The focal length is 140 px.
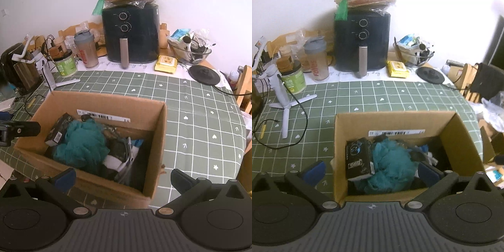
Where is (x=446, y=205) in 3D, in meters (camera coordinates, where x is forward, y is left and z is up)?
(0.055, -0.033, -0.037)

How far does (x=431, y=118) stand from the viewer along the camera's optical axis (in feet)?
0.970

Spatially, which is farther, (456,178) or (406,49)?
(406,49)

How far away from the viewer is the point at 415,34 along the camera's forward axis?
62.7 centimetres

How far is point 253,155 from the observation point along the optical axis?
0.335m

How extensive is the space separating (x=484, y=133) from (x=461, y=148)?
1.424 feet

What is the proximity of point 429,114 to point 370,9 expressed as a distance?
17.21 inches

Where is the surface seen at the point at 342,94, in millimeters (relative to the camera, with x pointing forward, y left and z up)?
(535, 135, 120)

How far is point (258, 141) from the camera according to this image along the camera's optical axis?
36.1 cm

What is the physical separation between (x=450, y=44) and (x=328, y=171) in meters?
1.134

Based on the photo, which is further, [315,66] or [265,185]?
[315,66]

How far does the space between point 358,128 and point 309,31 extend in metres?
0.821

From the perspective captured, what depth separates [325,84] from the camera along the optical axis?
22.38 inches

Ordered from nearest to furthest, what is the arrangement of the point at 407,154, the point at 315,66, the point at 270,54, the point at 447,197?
the point at 447,197 → the point at 407,154 → the point at 315,66 → the point at 270,54

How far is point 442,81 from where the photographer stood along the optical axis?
0.649 m

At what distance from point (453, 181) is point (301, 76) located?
597mm

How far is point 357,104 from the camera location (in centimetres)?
50.8

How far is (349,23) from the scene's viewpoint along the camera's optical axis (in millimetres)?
442

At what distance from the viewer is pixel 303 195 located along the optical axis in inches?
2.56

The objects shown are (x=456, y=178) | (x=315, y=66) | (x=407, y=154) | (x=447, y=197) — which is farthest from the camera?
(x=315, y=66)

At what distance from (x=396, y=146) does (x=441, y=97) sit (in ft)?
1.388

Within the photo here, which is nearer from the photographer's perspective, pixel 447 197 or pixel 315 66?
pixel 447 197

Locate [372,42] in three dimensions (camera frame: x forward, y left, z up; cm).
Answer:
(52.5, 2.1, 34.4)
